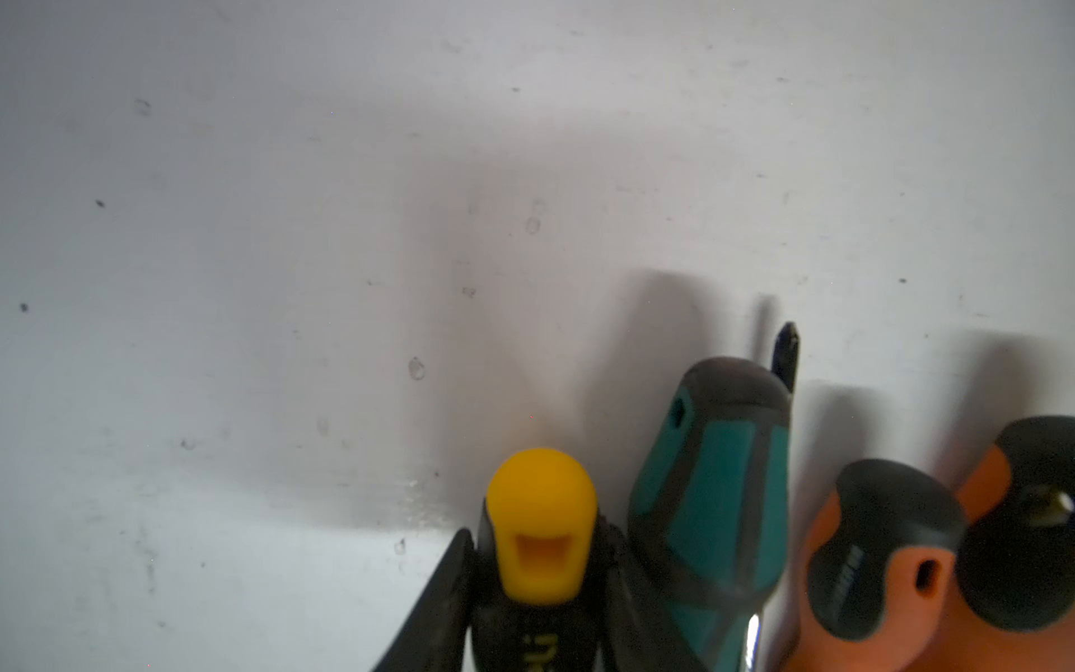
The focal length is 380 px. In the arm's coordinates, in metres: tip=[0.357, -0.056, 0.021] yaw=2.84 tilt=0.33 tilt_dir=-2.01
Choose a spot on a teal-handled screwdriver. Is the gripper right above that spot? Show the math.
Teal-handled screwdriver: pixel (716, 482)
Spot straight below the gripper: (535, 542)
Error right in the image ~ 0.034 m
Error up in the image ~ 0.024 m
Image right, in the arm's axes = (cos(yaw), sin(yaw)) = (cos(2.84), sin(2.84)) = (-0.955, 0.297)
Image up, in the arm's axes = (-sin(yaw), cos(yaw)) = (-0.297, -0.955)
Move = error right * image right + error up * image up = 0.034 * (-0.955, 0.297) + 0.024 * (-0.297, -0.955) = (-0.040, -0.013) m
Goal = tip + move = (0.357, -0.056) + (-0.040, -0.013) = (0.317, -0.069) m
Distance to move = sqrt((-0.040)**2 + (-0.013)**2) = 0.042 m
Lined up (within 0.02 m)? 0.042 >= 0.02, so no
